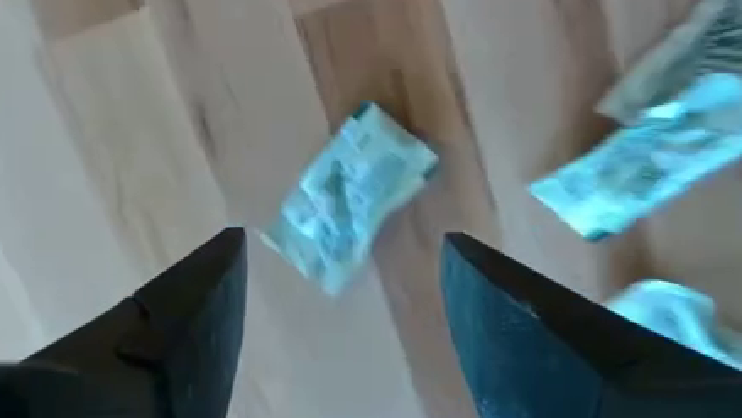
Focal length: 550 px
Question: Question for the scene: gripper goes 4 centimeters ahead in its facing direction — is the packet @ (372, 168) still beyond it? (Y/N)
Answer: Y

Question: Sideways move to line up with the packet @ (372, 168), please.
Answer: About 1.2 centimeters to the right, I think.

